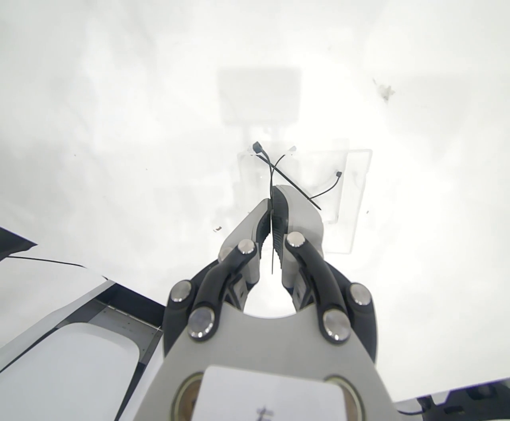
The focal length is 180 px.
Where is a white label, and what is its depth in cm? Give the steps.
Pixel: (231, 394)
Endpoints: (199, 393), (342, 393)
Apparent span = 342 - 199 = 143 px
Physical span ≈ 3.6 cm
Depth = focal length × physical span / apparent span = 180 × 3.6 / 143 = 4.5 cm
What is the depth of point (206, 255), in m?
0.23
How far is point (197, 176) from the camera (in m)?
0.18
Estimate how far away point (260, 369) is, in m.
0.05
